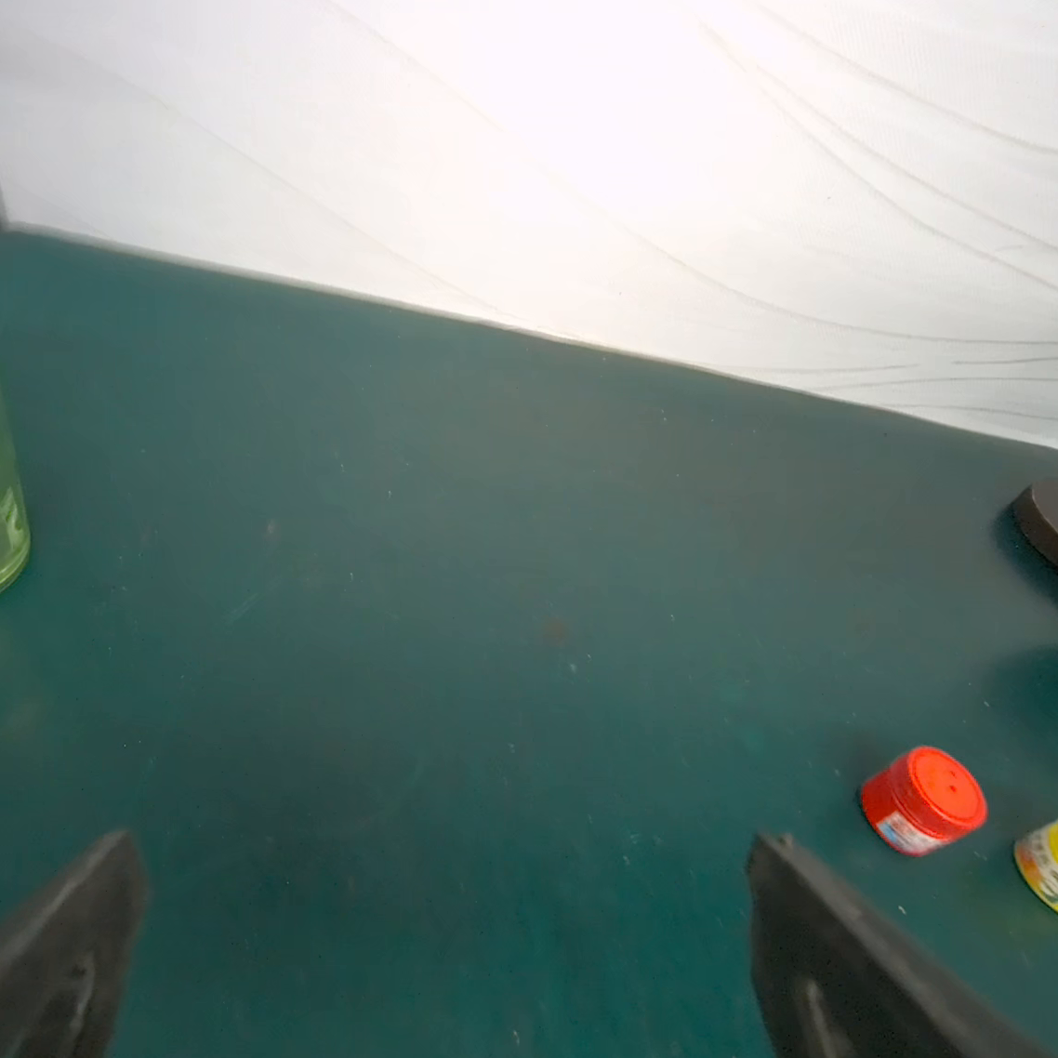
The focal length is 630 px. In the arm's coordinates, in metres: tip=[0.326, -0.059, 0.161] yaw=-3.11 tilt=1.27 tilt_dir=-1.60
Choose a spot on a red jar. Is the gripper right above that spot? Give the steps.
Red jar: at (924, 801)
Where the gripper would land: (362, 1046)
Error right in the image ≈ 0.221 m
Error up in the image ≈ 0.075 m
Image right, in the arm's axes = (cos(yaw), sin(yaw)) = (cos(-3.11), sin(-3.11)) = (-1.000, -0.032)
Image up, in the arm's axes = (-sin(yaw), cos(yaw)) = (0.032, -1.000)
Move = error right · image right + error up · image up = 0.221 · (-1.000, -0.032) + 0.075 · (0.032, -1.000) = (-0.219, -0.082) m
Target = tip + move = (0.326, -0.059) + (-0.219, -0.082) = (0.107, -0.141) m
Length of the move = √((-0.219)² + (-0.082)²) = 0.234 m
Lined up (within 0.02 m)? 0.234 ≥ 0.02, so no
